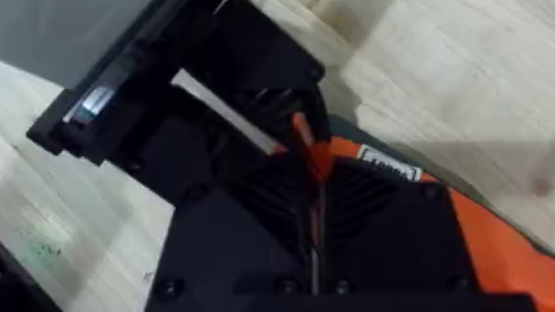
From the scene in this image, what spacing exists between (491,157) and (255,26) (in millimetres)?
191

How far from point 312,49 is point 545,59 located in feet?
0.509

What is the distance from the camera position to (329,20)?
33.3cm

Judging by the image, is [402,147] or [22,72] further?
[22,72]

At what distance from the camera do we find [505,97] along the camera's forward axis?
305 millimetres

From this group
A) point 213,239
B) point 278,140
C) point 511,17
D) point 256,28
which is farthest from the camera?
point 511,17

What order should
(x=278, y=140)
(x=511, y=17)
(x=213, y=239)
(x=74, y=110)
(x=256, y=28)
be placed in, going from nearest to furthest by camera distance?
(x=213, y=239) < (x=74, y=110) < (x=256, y=28) < (x=278, y=140) < (x=511, y=17)

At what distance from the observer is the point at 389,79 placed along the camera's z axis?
324 millimetres

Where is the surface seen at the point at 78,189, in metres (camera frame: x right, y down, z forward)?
(-0.150, 0.025, 0.378)

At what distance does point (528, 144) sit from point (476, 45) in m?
0.074

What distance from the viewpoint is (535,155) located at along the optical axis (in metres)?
0.301

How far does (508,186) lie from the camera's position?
30.5 cm

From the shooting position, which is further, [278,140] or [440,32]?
[440,32]

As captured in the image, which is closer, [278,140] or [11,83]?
[278,140]

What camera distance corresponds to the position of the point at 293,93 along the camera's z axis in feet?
0.714

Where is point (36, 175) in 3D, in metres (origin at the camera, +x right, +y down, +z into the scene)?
(-0.186, 0.014, 0.387)

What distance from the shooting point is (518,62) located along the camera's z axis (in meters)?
0.303

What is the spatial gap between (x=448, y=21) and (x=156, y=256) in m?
0.266

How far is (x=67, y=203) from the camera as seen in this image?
38.0cm

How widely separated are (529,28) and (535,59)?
22 mm

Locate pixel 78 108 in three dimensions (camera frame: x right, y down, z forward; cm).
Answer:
(-7.2, -1.8, 17.8)

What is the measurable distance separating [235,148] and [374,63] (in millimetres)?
150

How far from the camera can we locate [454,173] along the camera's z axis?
0.314 metres
